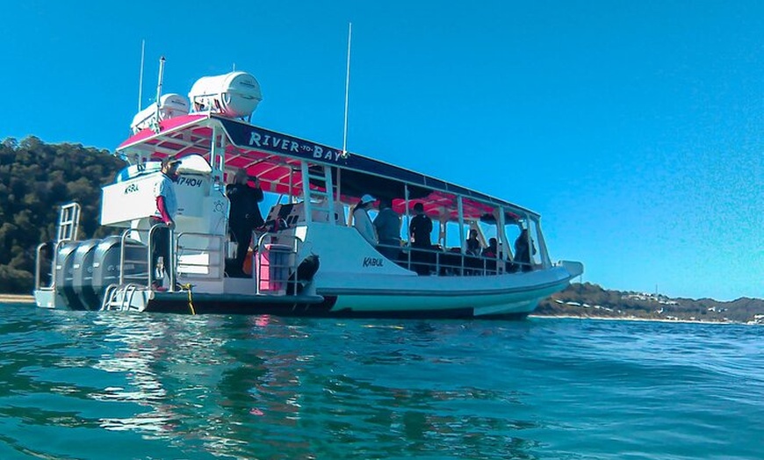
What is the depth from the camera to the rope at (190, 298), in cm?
774.6
